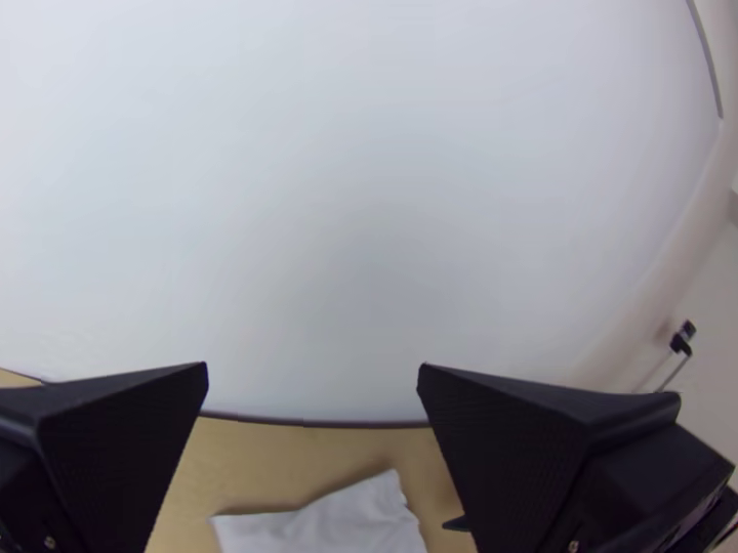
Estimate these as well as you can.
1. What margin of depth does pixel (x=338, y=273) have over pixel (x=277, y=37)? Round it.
7in
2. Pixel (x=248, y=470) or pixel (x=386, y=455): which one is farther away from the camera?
Pixel (x=386, y=455)
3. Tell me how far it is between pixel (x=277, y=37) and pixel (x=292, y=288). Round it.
11in
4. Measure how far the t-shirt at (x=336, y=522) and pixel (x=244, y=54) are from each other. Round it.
25in
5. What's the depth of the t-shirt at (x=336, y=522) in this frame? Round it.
19in
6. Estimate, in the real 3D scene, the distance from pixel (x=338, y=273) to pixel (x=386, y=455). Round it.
17in
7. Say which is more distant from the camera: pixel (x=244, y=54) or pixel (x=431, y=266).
Pixel (x=431, y=266)
